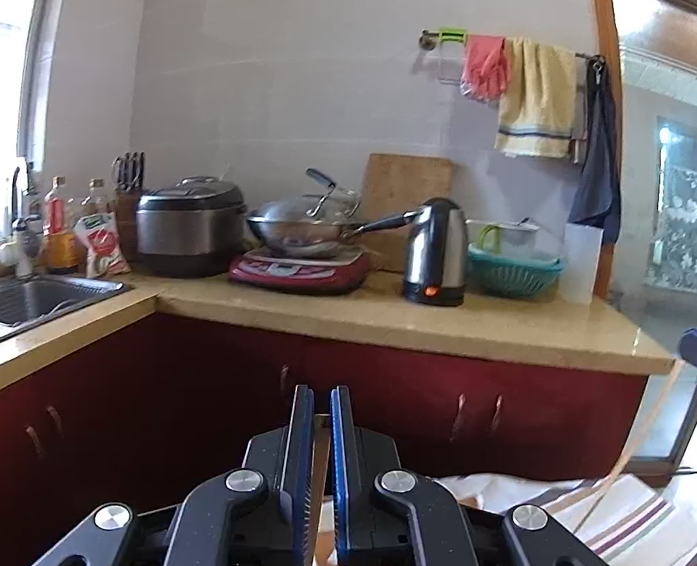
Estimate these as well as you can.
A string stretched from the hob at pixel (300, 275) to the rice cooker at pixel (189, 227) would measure 31.4 cm.
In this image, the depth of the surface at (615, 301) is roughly 133.8 cm.
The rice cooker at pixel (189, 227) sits 98.8 cm from the camera.
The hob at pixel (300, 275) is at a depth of 93.9 cm.
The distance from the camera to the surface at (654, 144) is 119.2 cm.
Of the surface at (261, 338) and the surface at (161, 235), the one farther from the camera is the surface at (161, 235).
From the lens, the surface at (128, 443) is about 79.1 cm away.
